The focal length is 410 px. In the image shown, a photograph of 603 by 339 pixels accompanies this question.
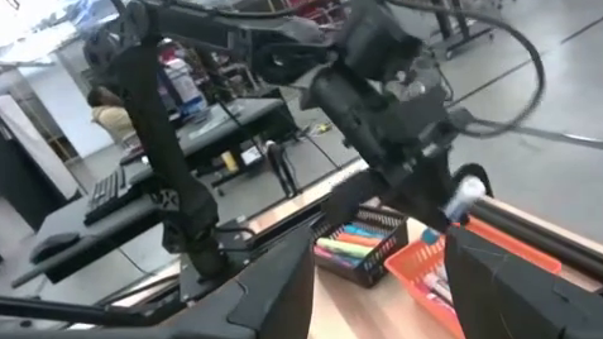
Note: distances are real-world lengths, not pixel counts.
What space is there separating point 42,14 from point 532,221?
191.68 inches

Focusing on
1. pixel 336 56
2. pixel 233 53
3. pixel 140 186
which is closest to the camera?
pixel 336 56

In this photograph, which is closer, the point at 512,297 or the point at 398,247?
the point at 512,297

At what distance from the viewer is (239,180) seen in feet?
12.043

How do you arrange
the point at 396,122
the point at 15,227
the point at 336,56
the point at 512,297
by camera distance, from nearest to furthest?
the point at 512,297 → the point at 396,122 → the point at 336,56 → the point at 15,227

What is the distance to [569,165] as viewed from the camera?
1.922m

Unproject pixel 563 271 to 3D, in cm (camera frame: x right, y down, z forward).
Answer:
(27.3, 10.7, 40.2)

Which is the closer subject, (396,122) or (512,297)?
(512,297)

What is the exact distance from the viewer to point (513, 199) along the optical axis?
74.87 inches

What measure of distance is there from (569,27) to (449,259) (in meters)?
4.423

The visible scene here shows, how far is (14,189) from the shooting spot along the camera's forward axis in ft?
11.833

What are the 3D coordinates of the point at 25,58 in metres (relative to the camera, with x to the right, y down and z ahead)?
(-2.684, -1.084, 4.252)

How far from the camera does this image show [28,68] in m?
4.236

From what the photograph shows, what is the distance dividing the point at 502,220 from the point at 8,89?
4.901 m

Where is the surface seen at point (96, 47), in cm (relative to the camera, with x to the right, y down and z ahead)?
(-24.2, -14.5, 51.0)

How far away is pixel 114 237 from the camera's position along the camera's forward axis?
104.0cm

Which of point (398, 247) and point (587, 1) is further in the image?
point (587, 1)

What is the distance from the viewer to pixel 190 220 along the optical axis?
63.6 centimetres

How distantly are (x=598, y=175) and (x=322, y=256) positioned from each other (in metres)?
1.798

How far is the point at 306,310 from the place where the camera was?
92 mm

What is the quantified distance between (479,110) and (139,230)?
8.423 ft

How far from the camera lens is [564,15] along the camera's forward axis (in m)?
3.897

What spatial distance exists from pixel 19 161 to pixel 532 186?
4.079 meters
